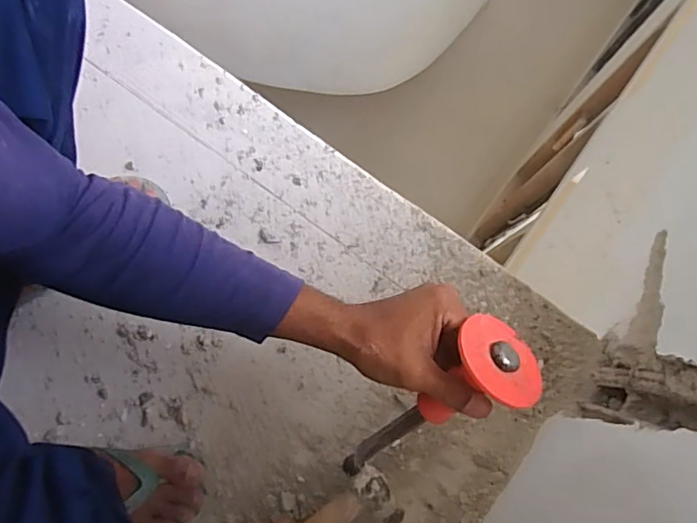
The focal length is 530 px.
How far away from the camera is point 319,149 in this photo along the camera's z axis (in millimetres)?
707

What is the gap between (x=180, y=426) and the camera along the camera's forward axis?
0.64m

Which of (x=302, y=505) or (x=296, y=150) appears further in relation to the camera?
(x=296, y=150)

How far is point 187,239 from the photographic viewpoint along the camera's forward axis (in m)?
0.42

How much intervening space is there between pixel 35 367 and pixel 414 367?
1.658 ft

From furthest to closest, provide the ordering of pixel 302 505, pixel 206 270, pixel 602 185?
pixel 602 185 > pixel 302 505 > pixel 206 270

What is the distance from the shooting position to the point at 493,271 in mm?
685

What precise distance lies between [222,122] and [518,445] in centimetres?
55.5

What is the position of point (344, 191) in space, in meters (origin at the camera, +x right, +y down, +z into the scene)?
(-0.005, -0.091, 0.701)

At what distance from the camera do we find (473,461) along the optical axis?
2.114 feet

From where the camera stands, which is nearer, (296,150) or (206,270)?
(206,270)

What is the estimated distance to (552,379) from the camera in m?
0.66

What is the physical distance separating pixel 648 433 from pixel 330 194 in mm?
439

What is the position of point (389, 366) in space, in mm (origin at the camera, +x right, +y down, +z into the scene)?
(32, 82, 414)

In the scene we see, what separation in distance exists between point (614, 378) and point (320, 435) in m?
0.35

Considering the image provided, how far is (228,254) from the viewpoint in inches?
16.63

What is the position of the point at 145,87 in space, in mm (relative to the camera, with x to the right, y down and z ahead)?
(-273, -234, 718)

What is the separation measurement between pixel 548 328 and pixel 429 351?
12.20 inches

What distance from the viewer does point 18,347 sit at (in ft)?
2.15

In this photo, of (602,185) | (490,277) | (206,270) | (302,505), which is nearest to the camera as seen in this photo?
(206,270)

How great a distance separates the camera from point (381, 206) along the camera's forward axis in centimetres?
70.0

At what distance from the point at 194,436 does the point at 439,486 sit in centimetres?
29.8

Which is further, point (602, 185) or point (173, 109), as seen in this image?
point (602, 185)
